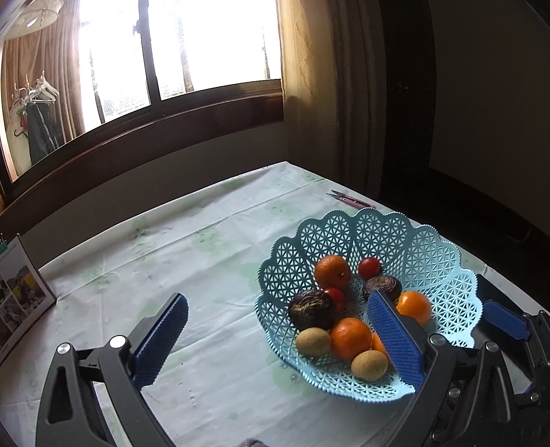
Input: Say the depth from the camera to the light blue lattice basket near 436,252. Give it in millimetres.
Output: ~202mm
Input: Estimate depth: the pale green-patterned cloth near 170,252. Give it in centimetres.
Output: ~31.8cm
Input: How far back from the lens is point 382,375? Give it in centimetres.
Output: ~13.1cm
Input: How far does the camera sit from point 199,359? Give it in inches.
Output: ~7.1in
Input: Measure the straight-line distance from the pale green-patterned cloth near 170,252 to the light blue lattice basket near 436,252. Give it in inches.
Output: ~14.2in
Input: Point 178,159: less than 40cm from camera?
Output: no
